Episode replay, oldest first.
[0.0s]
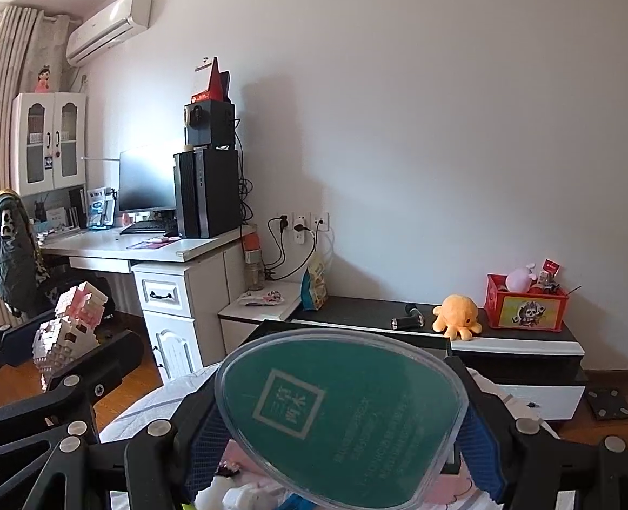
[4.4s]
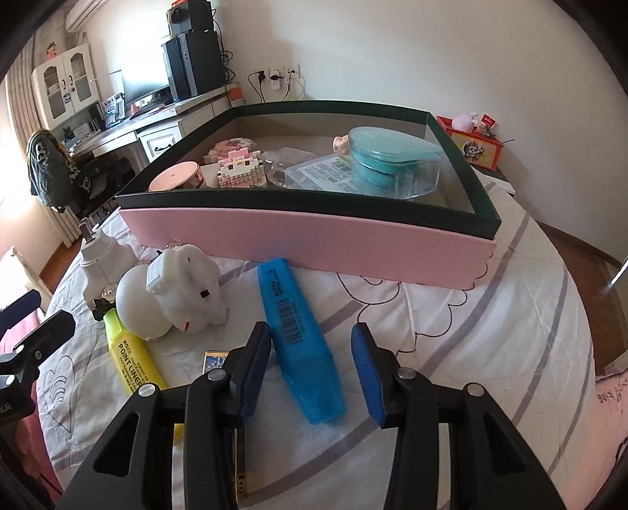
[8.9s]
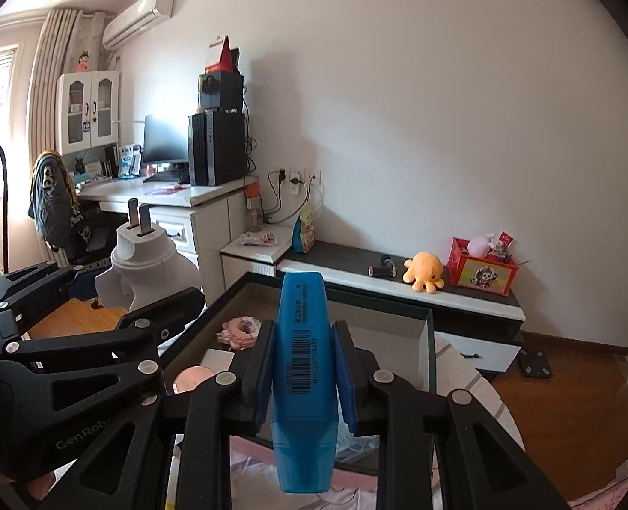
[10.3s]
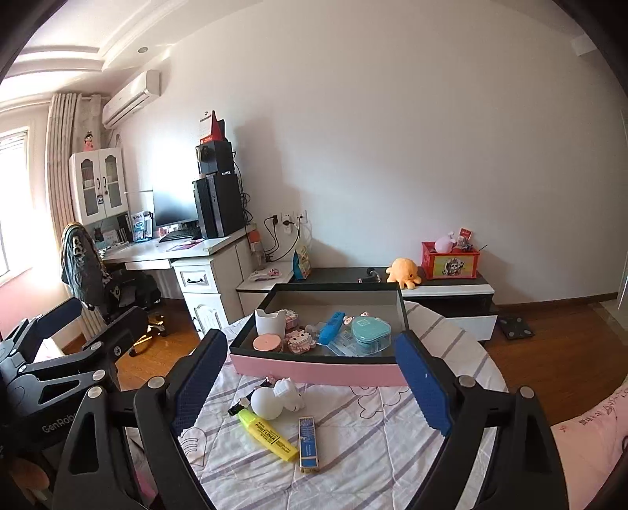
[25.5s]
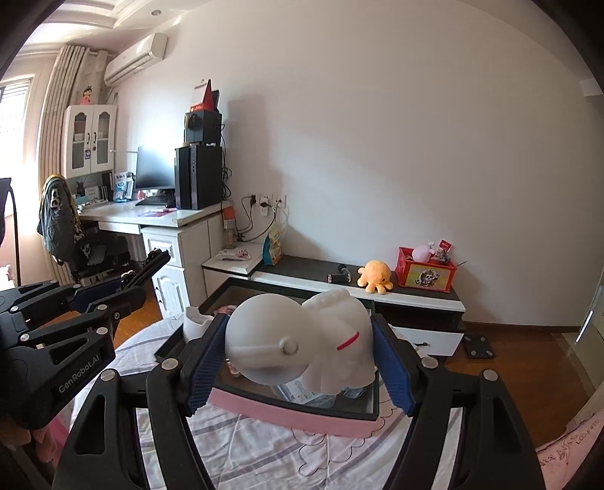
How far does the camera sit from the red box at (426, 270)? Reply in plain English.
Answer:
1.128 meters or so.
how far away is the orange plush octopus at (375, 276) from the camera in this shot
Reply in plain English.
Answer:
I'd estimate 1.127 meters.
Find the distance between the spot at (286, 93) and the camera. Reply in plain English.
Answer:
Maybe 1.158 meters.
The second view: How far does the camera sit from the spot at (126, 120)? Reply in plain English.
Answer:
Approximately 1.076 meters.
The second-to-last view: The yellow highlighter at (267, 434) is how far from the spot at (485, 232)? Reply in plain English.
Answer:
1.632 meters
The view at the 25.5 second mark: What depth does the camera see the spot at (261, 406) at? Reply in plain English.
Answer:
Looks like 0.214 meters.
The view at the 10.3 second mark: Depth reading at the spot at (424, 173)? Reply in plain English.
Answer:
The camera is 1.251 meters from the spot at (424, 173).
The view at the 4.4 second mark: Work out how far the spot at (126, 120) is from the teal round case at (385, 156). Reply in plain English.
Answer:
Looks like 1.893 meters.
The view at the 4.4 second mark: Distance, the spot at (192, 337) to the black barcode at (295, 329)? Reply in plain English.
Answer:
I get 0.067 meters.
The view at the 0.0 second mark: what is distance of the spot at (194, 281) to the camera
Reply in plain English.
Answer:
Depth: 1.193 meters.
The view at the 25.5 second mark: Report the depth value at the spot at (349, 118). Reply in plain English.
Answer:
I'd say 1.140 meters.
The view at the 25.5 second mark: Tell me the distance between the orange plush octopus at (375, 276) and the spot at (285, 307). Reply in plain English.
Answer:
Looks like 1.108 meters.
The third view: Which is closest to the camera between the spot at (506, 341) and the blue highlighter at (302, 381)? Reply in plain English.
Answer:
The blue highlighter at (302, 381) is closer.
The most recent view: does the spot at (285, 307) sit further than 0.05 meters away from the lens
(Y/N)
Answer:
Y.
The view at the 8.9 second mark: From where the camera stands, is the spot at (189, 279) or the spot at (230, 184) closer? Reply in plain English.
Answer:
The spot at (189, 279) is nearer.
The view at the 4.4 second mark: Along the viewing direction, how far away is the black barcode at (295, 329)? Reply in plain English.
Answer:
Estimated at 0.115 meters.
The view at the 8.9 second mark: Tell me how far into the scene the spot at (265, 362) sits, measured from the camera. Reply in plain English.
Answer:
The camera is 0.082 meters from the spot at (265, 362).
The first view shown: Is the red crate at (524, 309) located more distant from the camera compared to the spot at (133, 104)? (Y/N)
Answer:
N.
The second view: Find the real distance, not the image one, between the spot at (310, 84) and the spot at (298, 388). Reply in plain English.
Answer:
About 1.362 meters apart.
